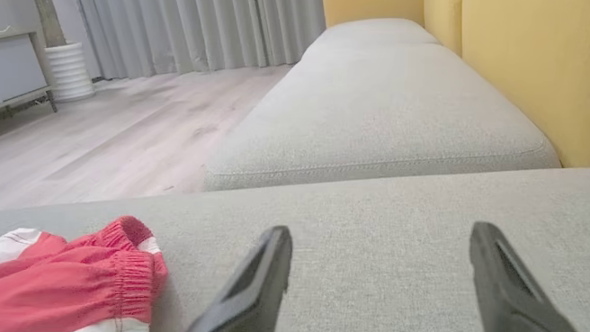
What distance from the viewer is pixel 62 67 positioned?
10.894 ft

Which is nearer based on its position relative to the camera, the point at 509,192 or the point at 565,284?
the point at 565,284

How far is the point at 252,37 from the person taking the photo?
390.5cm

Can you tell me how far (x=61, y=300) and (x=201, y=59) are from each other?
400.3cm

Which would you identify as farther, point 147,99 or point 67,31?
point 67,31

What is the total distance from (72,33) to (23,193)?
2.525m

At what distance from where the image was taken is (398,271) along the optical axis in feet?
0.968

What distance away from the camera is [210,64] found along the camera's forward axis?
4.061 m

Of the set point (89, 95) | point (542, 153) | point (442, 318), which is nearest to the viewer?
point (442, 318)

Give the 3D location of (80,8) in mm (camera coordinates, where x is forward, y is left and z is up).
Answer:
(4060, 1726, 1278)

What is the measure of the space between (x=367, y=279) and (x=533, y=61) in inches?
26.09

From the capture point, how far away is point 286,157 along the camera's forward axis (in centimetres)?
67.0

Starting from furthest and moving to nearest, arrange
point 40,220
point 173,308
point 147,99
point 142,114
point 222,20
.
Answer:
point 222,20
point 147,99
point 142,114
point 40,220
point 173,308

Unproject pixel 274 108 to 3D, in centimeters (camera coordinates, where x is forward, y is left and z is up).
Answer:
(88.9, 3.6, 11.0)

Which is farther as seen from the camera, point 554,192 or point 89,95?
point 89,95

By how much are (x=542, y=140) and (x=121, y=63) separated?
4104 mm

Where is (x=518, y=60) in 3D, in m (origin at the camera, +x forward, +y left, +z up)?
(0.851, -0.450, 0.216)

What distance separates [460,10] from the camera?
1.573 meters

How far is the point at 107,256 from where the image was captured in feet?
0.882

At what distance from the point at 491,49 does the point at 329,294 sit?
1019mm

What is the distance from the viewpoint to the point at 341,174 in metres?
0.637

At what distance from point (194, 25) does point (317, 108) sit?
3426 mm

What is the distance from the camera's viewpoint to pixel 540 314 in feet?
0.229
